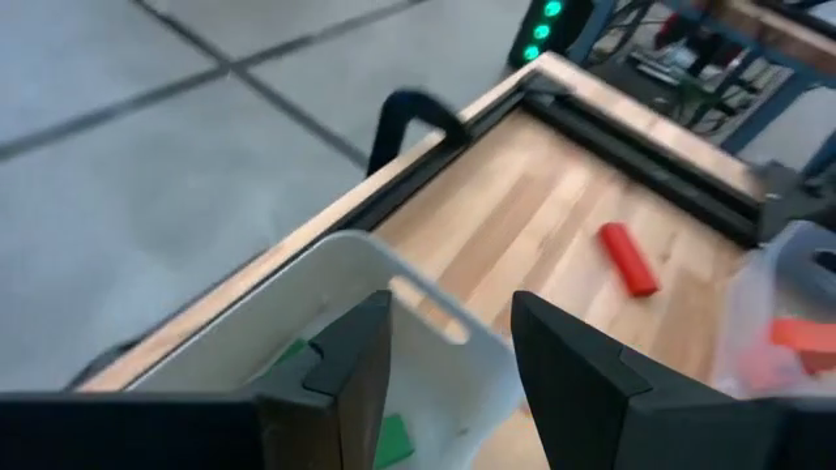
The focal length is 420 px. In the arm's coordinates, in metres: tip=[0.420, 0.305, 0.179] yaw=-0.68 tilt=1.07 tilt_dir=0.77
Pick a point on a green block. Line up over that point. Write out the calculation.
Green block: pixel (396, 449)
Spot straight below the gripper: below the image
Offset right in the image ≈ 0.012 m
Offset up in the image ≈ 0.009 m
Image right, in the arm's axes = (cos(yaw), sin(yaw)) = (cos(-0.68), sin(-0.68)) = (0.778, -0.629)
Image up, in the arm's axes = (-sin(yaw), cos(yaw)) = (0.629, 0.778)
Move = offset right · image right + offset up · image up = 0.012 · (0.778, -0.629) + 0.009 · (0.629, 0.778) = (0.015, -0.001) m
Target = tip + move = (0.420, 0.305) + (0.015, -0.001) = (0.435, 0.304) m
Distance to move = √(0.015² + (-0.001)²) = 0.015 m
Lined up to begin with (within 0.02 m)? 0.015 < 0.02, so yes
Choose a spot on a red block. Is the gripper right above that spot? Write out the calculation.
Red block: pixel (640, 280)
Spot straight below the gripper: below the image
Offset right in the image ≈ 0.228 m
Offset up in the image ≈ 0.162 m
Image right, in the arm's axes = (cos(yaw), sin(yaw)) = (cos(-0.68), sin(-0.68)) = (0.778, -0.629)
Image up, in the arm's axes = (-sin(yaw), cos(yaw)) = (0.629, 0.778)
Move = offset right · image right + offset up · image up = 0.228 · (0.778, -0.629) + 0.162 · (0.629, 0.778) = (0.279, -0.017) m
Target = tip + move = (0.420, 0.305) + (0.279, -0.017) = (0.699, 0.288) m
Distance to move = √(0.279² + (-0.017)²) = 0.280 m
Lined up (within 0.02 m)? 0.280 ≥ 0.02, so no
